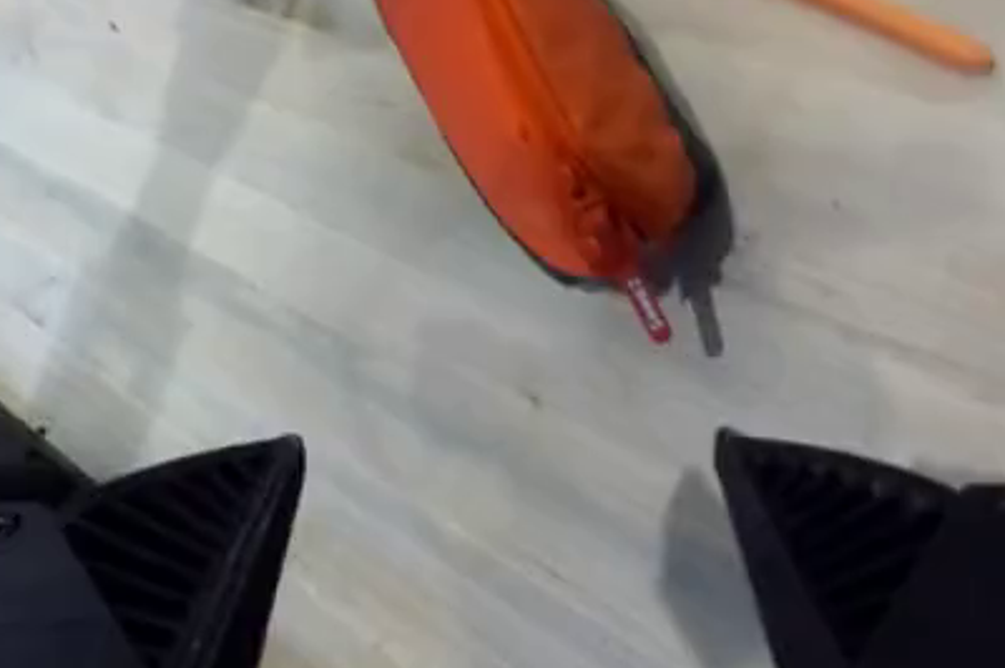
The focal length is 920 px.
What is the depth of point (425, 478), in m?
0.425
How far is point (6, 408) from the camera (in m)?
0.592
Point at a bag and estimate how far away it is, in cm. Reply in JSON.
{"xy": [546, 99], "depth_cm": 30.6}
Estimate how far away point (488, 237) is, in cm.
42.1
